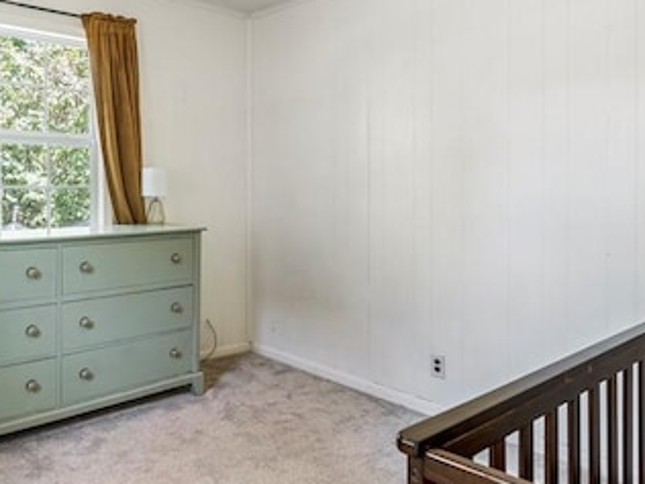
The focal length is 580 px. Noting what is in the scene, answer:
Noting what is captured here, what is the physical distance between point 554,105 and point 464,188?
1.85 feet

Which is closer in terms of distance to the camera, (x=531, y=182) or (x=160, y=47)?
(x=531, y=182)

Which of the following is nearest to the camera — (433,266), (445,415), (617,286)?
(445,415)

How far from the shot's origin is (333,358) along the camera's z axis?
12.0 ft

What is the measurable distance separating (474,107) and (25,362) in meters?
2.45

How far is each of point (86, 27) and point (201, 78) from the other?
2.85ft

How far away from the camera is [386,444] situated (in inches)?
111

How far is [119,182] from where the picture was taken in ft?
10.6

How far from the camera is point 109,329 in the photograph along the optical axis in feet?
9.33

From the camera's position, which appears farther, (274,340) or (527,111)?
(274,340)

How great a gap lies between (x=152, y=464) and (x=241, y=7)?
2874 mm

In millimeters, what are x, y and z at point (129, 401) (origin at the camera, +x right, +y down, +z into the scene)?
(-1032, 834, 3047)

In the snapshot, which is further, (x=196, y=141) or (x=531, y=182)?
(x=196, y=141)

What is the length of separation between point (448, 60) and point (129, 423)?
7.92 feet

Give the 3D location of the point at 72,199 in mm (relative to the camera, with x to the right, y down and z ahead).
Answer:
(-1468, -251, 3211)

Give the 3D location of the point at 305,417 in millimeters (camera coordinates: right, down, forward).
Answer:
(-112, 878, 3081)

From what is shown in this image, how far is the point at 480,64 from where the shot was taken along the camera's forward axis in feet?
9.52

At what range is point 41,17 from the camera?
2911 millimetres

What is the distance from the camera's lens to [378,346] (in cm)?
344

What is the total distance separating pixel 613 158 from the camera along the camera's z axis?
8.44 ft

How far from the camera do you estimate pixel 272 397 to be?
332 centimetres

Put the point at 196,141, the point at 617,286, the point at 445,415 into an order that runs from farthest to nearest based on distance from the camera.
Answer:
the point at 196,141 → the point at 617,286 → the point at 445,415

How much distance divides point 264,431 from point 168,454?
0.49 m
